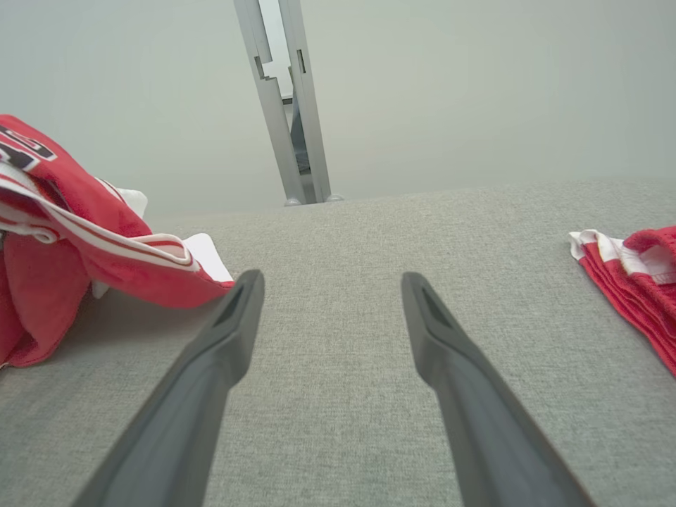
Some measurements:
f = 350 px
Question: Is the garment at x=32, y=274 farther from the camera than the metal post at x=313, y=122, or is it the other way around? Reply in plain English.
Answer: The more distant is the metal post.

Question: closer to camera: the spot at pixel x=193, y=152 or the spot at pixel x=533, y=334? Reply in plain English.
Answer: The spot at pixel x=533, y=334 is nearer the lens.

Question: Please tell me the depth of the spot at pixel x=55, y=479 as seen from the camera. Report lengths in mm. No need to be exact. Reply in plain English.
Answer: Roughly 169 mm.

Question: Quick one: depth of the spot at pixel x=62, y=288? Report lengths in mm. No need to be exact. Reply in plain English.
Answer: Approximately 213 mm.

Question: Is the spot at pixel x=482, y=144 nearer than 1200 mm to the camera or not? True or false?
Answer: True

